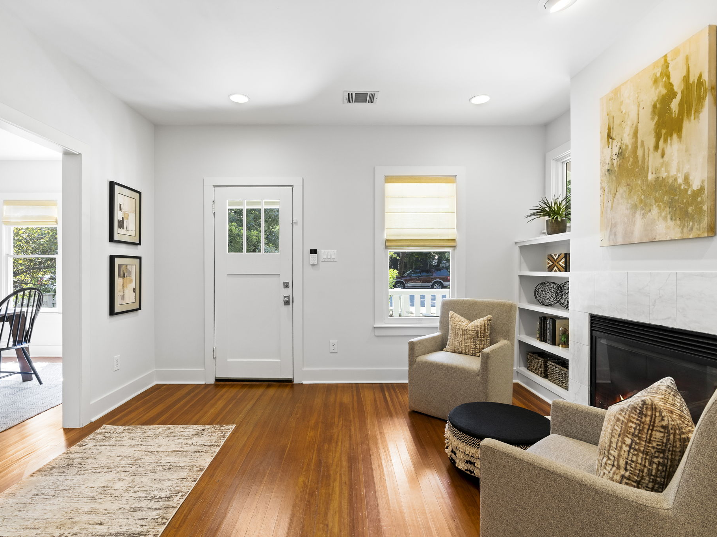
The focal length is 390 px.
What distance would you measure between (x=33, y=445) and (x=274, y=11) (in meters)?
3.10

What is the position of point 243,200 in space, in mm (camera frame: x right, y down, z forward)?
(-1180, -698, 4007)

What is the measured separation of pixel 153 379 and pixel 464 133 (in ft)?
13.3

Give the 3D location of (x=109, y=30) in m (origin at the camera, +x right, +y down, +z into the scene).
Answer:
(-1.53, -1.46, 2.40)

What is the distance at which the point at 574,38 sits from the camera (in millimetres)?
2486

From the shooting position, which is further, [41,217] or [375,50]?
[41,217]

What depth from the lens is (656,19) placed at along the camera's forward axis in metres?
2.17

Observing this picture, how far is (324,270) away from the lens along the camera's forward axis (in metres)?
4.00

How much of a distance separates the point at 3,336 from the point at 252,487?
499 centimetres

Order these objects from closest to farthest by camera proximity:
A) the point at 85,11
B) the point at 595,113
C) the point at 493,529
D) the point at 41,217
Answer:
the point at 493,529
the point at 85,11
the point at 595,113
the point at 41,217

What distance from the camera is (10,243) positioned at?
17.0ft

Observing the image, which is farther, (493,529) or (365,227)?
(365,227)

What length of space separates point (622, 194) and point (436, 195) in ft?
6.17

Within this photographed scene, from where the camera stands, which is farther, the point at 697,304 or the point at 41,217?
the point at 41,217

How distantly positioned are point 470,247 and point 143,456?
3.25 metres

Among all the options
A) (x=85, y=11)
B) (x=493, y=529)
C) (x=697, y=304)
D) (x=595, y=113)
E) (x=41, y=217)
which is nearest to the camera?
(x=493, y=529)

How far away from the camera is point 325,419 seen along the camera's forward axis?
301 cm

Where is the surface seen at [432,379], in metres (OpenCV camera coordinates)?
(0.57, 0.85, 3.01)

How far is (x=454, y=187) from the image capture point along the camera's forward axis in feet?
13.2

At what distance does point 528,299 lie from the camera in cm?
401

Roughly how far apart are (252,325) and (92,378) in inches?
55.8

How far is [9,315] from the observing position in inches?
141

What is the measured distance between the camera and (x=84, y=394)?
287cm
